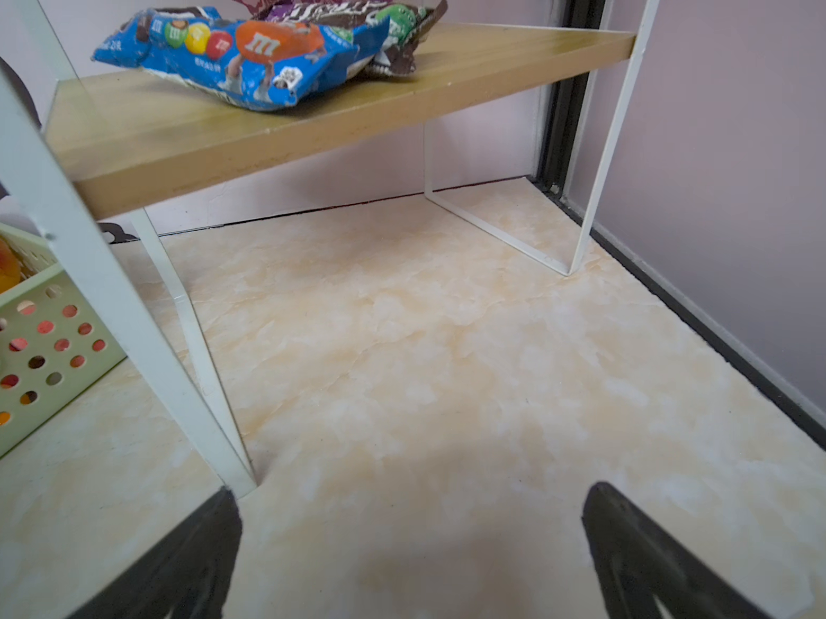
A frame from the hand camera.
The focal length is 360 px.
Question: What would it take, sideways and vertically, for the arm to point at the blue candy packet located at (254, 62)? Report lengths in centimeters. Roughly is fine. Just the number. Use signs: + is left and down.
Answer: +5, -10

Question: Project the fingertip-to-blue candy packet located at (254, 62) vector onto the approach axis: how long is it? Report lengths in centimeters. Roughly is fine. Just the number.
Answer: 8

